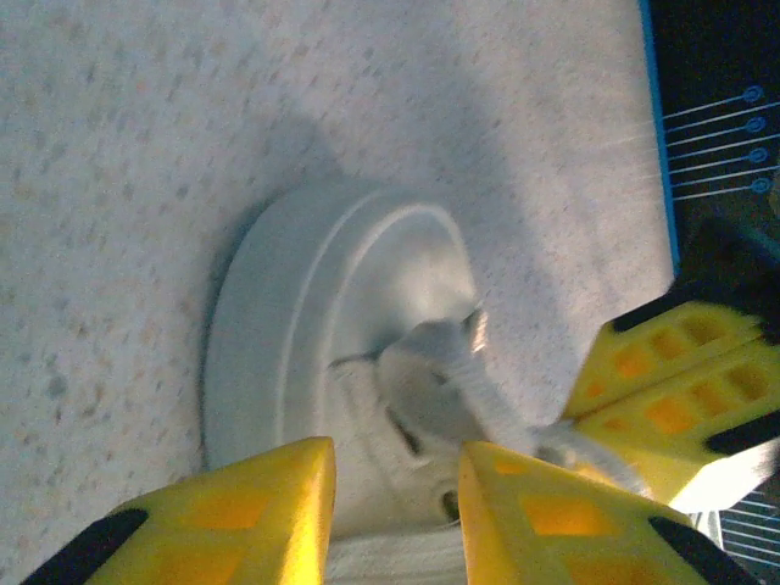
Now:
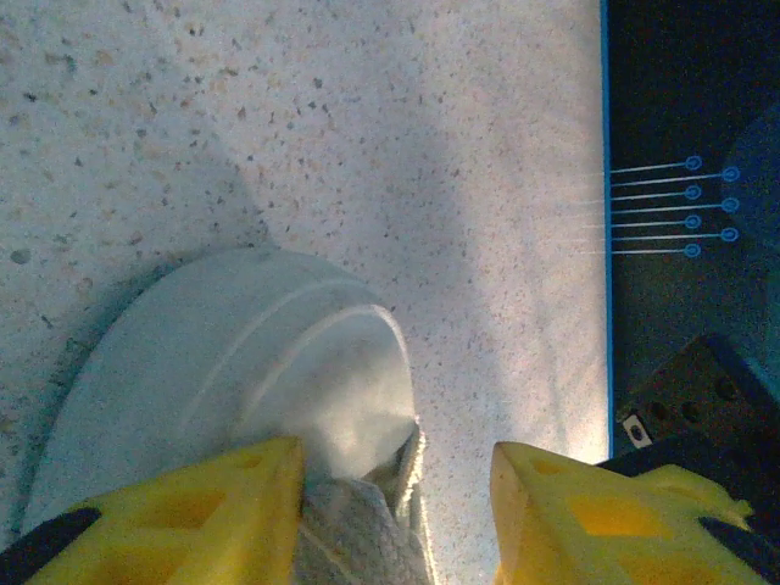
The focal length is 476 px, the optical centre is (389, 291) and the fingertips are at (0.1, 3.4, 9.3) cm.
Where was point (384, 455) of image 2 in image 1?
[453, 318]
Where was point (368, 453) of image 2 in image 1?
[439, 316]
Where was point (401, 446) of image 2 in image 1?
[463, 319]
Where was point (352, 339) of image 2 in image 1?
[414, 230]
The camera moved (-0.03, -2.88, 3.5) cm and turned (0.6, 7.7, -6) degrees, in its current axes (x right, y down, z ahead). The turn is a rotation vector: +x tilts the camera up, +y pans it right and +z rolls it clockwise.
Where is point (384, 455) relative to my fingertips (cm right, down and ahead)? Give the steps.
In image 1: (453, 318)
Lens distortion: small
Corrected for the turn = (453, 318) rotated by (-0.6, -7.7, 6) degrees = (385, 326)
Disparity in y = 326 - 455 = -129 px
Pixels from centre = 326 - 291 = 35 px
Depth = (focal length × move down - pixels from centre × move ahead) / disparity = (476 × (-2.88) - 35 × 3.5) / (-129) = (-1370.88 - 122.5) / (-129) = -1493.38 / (-129) = 11.6 cm
Right of the camera = (x - centre x) × depth / focal length = (384 - 389) × 11.6 / 476 = -0.1 cm
Down from the camera = (y - centre y) × depth / focal length = (455 - 291) × 11.6 / 476 = 4.0 cm
Offset = (right, down, depth) - fingertips = (-0.1, 4.0, 11.6) - (0.1, 3.4, 9.3) = (-0.2, 0.6, 2.3) cm
Is that point where the fingertips would close? no
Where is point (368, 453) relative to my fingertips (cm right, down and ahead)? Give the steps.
In image 1: (439, 316)
Lens distortion: small
Corrected for the turn = (439, 316) rotated by (-0.6, -7.7, 6) degrees = (372, 323)
Disparity in y = 323 - 453 = -130 px
Pixels from centre = 323 - 291 = 32 px
Depth = (focal length × move down - pixels from centre × move ahead) / disparity = (476 × (-2.88) - 32 × 3.5) / (-130) = (-1370.88 - 112) / (-130) = -1482.88 / (-130) = 11.4 cm
Right of the camera = (x - centre x) × depth / focal length = (368 - 389) × 11.4 / 476 = -0.5 cm
Down from the camera = (y - centre y) × depth / focal length = (453 - 291) × 11.4 / 476 = 3.9 cm
Offset = (right, down, depth) - fingertips = (-0.5, 3.9, 11.4) - (0.1, 3.4, 9.3) = (-0.6, 0.5, 2.1) cm
Is that point where the fingertips would close? no
